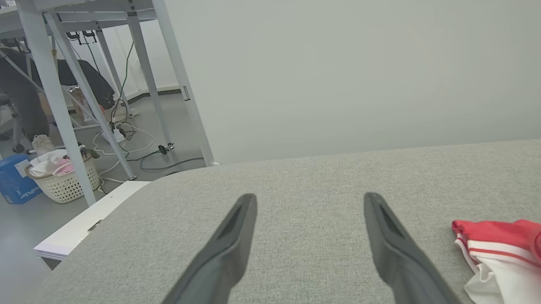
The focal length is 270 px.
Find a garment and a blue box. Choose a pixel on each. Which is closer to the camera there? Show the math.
Garment: pixel (525, 254), depth ≈ 21.1 cm
Blue box: pixel (18, 188), depth ≈ 127.0 cm
Comparison: 21.1 < 127.0
Closer to the camera: garment
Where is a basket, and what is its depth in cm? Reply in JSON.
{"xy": [60, 188], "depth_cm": 117.9}
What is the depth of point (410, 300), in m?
0.07
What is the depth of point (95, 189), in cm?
125.9
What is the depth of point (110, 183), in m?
1.31
